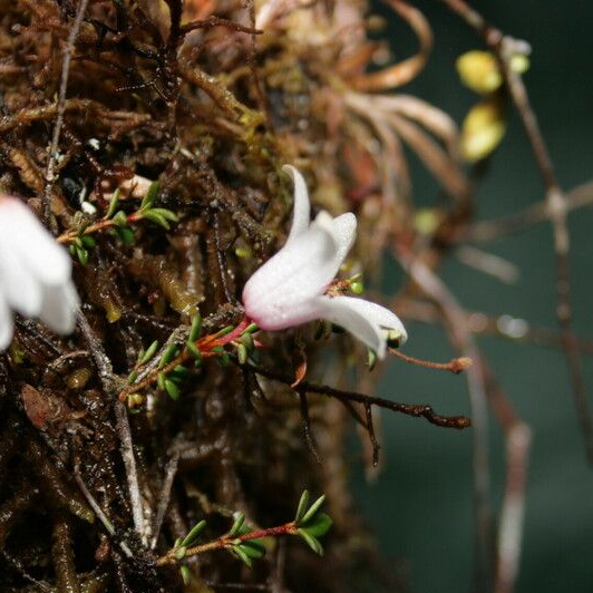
Prompt: Before I go further, how long is the white flower near (313, 276)?
A. 10mm B. 21mm
Response: B.

Prompt: How wide should I open the fingers to get around the green leafy twig near (250, 537)? No need to be exact.
Response: 6mm

Prompt: What width must the gripper clear to close on the white flower near (313, 276)?
A. 25mm B. 14mm C. 48mm
Response: B.

Prompt: From end to end, how long is the green leafy twig near (250, 537)? No need to be exact.
Response: 18mm

Prompt: Say the depth of the flower petal near (291, 281).
A. 106mm B. 50mm C. 472mm D. 224mm
Response: A.

